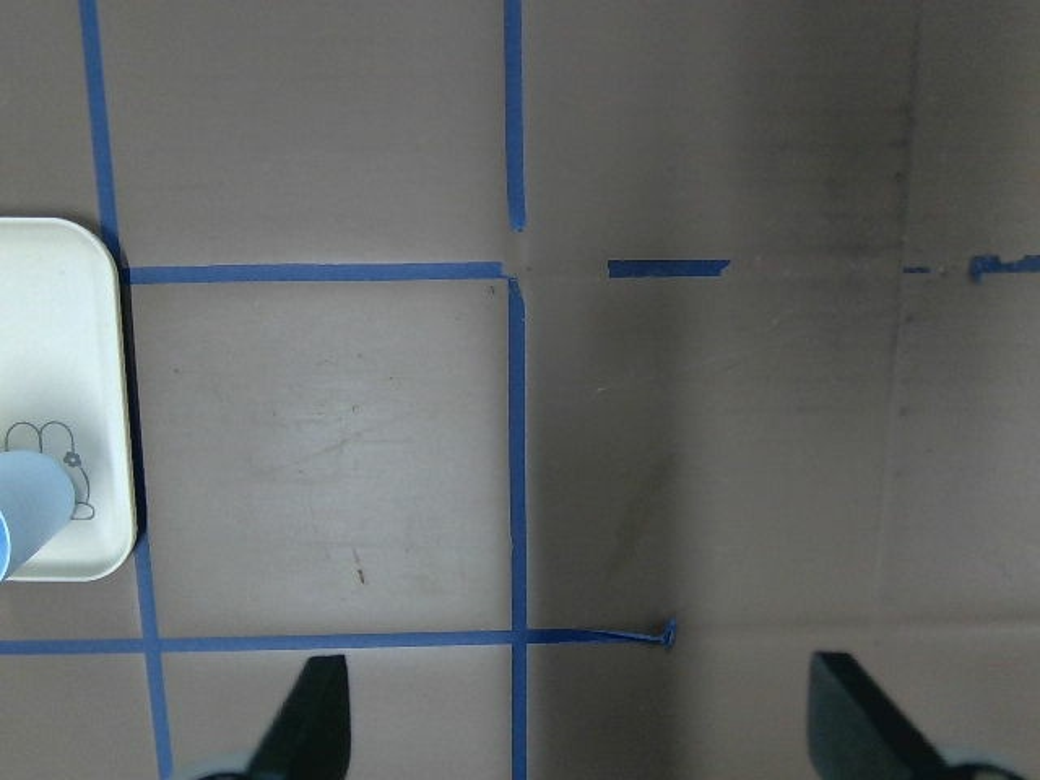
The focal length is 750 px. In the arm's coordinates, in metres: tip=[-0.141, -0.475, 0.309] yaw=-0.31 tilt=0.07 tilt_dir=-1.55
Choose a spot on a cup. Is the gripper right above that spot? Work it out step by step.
Cup: at (38, 494)
Where the gripper would land: (532, 398)
Error right in the picture ≈ -0.285 m
Error up in the picture ≈ -0.045 m
Picture right, in the arm's axes = (cos(yaw), sin(yaw)) = (cos(-0.31), sin(-0.31)) = (0.952, -0.305)
Picture up, in the arm's axes = (-sin(yaw), cos(yaw)) = (0.305, 0.952)
Move = error right × picture right + error up × picture up = -0.285 × (0.952, -0.305) + (-0.045) × (0.305, 0.952) = (-0.285, 0.044) m
New position = tip + move = (-0.141, -0.475) + (-0.285, 0.044) = (-0.426, -0.431) m
Length of the move = √((-0.285)² + 0.044²) = 0.288 m
Lined up (within 0.02 m)? 0.288 ≥ 0.02, so no
